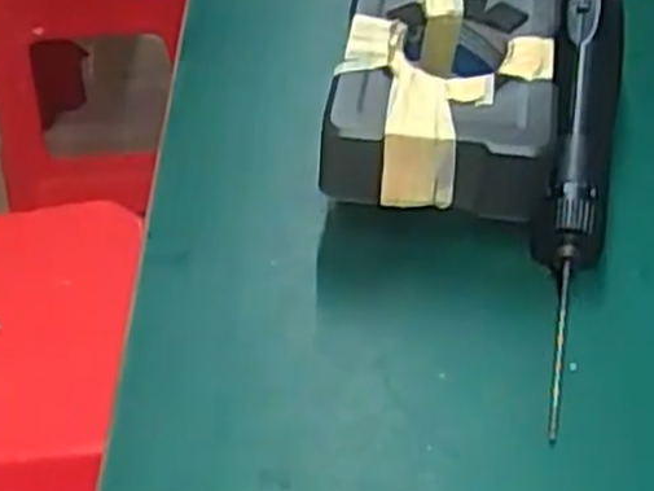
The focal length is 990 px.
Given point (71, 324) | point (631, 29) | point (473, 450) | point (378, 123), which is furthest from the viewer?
point (71, 324)

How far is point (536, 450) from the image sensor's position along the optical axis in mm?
455

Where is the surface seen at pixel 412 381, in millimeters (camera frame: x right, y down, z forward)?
(41, 66, 483)

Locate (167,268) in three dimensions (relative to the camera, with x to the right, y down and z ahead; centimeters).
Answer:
(-8.7, 1.3, 53.5)

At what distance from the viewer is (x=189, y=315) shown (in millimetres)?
523

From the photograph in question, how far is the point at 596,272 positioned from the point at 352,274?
12.2 centimetres

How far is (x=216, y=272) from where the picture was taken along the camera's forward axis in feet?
1.758

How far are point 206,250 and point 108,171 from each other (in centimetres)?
95.5

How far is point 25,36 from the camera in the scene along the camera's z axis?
134.6 cm

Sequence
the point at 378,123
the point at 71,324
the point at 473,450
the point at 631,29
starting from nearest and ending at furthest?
the point at 473,450 → the point at 378,123 → the point at 631,29 → the point at 71,324

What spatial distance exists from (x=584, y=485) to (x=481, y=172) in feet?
0.522

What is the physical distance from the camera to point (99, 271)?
887 millimetres

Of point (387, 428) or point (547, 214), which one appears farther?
point (547, 214)

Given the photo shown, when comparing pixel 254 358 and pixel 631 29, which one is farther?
pixel 631 29

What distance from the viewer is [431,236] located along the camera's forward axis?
20.92 inches

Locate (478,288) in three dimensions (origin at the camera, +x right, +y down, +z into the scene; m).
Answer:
(0.075, 0.022, 0.511)

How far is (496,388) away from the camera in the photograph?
47.3 centimetres

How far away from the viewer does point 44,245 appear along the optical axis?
91.2 cm

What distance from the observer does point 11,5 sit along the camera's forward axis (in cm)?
129.4

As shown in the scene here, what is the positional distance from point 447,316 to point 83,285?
47.4 cm

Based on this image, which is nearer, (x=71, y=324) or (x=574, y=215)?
(x=574, y=215)

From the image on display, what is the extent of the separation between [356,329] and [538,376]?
3.64 inches

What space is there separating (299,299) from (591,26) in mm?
245
